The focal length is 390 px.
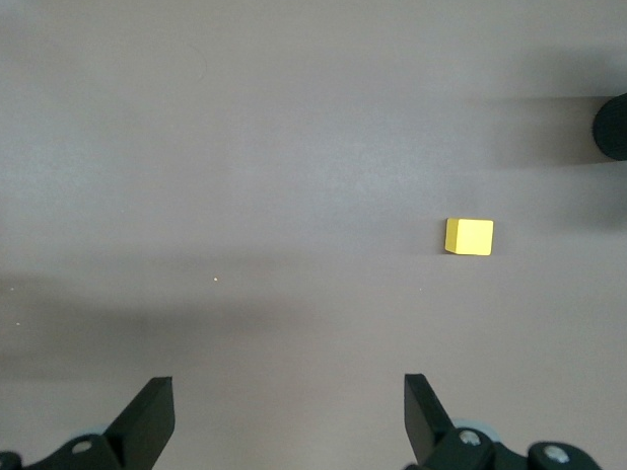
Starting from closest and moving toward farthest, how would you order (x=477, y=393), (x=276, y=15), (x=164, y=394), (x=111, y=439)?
(x=111, y=439) < (x=164, y=394) < (x=276, y=15) < (x=477, y=393)

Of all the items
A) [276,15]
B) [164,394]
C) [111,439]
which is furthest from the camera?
[276,15]

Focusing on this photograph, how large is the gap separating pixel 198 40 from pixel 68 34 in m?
0.19

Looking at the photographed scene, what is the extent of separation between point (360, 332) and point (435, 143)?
12.10 inches

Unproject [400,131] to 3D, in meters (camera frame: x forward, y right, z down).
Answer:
(0.580, 0.128, -0.153)

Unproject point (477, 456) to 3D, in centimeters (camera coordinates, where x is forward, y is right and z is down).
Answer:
(9.6, 4.1, 5.5)

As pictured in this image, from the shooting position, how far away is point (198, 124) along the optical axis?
57.8 cm

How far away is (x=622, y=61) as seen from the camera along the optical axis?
57.1 centimetres

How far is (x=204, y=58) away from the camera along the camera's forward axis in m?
0.57

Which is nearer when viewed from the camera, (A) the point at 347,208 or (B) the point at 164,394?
(B) the point at 164,394

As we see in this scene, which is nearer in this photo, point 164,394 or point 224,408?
point 164,394

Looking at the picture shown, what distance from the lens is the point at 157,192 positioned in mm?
586

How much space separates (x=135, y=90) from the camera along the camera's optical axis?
1.884 ft

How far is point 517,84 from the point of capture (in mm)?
574

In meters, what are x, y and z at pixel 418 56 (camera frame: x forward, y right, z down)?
(0.571, 0.153, -0.261)

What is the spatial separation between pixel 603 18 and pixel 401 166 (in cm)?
35.8

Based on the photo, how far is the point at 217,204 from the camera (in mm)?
587

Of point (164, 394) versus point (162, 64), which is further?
point (162, 64)

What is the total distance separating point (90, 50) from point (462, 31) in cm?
54.0

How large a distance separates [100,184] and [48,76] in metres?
0.17

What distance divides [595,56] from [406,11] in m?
0.28

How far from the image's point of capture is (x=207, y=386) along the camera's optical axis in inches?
23.97

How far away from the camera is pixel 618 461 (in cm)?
61.8
